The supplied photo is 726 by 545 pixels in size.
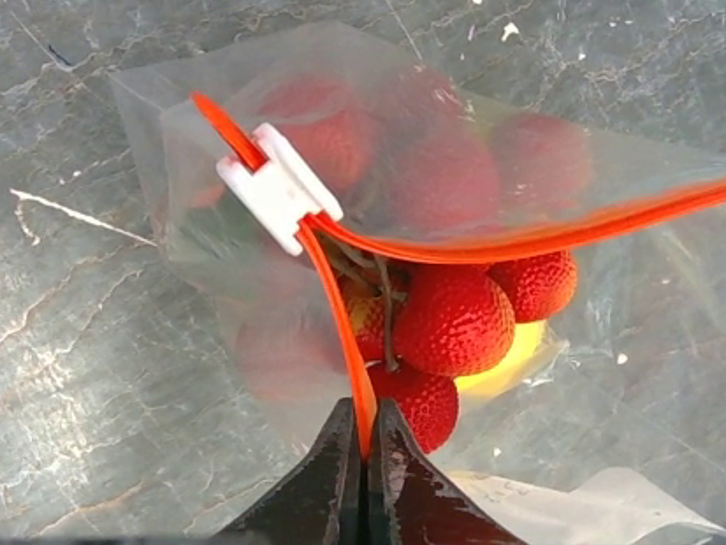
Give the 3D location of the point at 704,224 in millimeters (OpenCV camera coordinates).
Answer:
(217, -31, 433)

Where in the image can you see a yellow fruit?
(515, 370)

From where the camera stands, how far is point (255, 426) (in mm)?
347

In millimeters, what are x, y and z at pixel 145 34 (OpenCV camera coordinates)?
(-96, -105, 310)

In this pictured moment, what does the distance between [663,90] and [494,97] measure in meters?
0.111

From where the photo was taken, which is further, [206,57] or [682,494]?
[682,494]

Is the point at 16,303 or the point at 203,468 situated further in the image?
the point at 203,468

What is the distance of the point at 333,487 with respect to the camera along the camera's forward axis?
92 millimetres

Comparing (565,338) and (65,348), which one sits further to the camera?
(565,338)

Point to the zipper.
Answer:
(593, 229)

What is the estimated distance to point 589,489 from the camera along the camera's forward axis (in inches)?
16.77

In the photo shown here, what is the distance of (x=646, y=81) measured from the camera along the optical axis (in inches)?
15.55

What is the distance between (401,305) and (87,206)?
0.541 feet

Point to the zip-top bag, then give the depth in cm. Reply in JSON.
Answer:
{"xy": [719, 356], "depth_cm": 44.6}

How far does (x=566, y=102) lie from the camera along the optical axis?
1.250 feet

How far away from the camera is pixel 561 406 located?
1.345ft

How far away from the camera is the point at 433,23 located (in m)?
0.352

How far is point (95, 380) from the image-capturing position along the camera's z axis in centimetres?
32.0

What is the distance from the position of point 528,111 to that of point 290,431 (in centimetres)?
21.1

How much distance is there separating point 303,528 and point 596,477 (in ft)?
1.296

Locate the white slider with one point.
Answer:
(278, 185)
